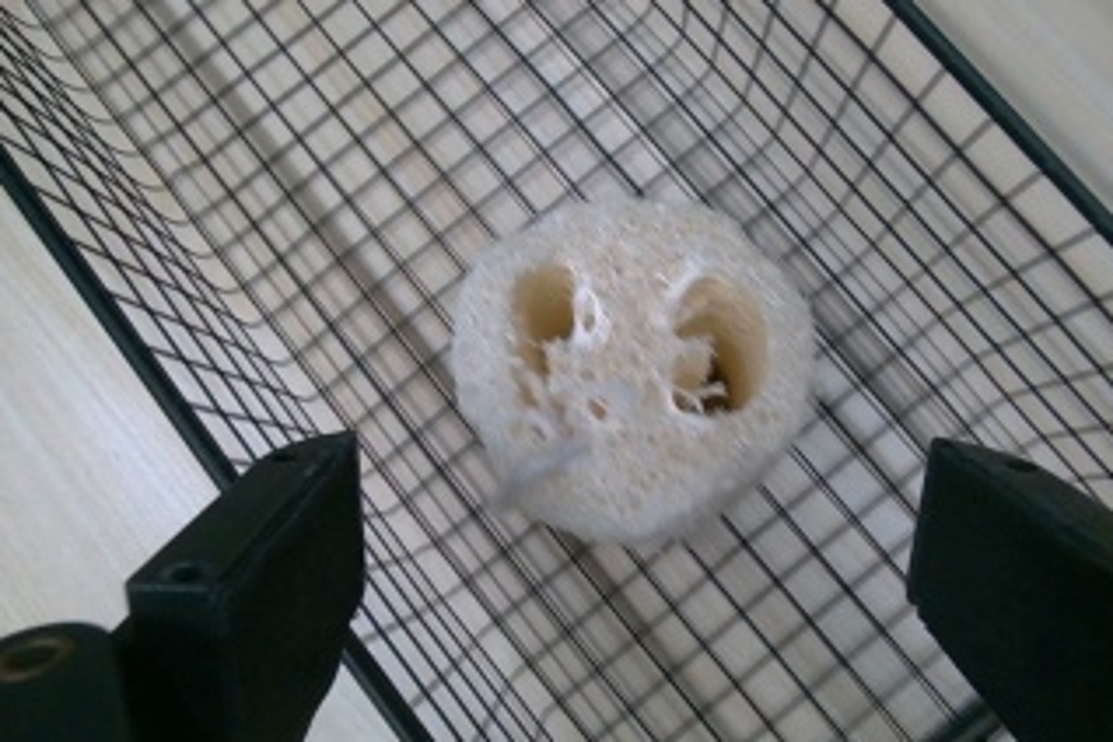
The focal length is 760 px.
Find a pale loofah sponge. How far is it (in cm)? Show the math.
Position in the image: (631, 386)
Endpoints: (449, 356), (808, 386)
Span in pixels = sqrt((808 - 449)**2 + (386 - 356)**2) = 360 px
Real span ~ 5.9 cm
Depth = focal length * real span / span in pixels = 760 * 5.9 / 360 = 12.5 cm
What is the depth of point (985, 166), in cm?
20.6
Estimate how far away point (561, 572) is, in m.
0.201
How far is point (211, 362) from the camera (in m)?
0.208
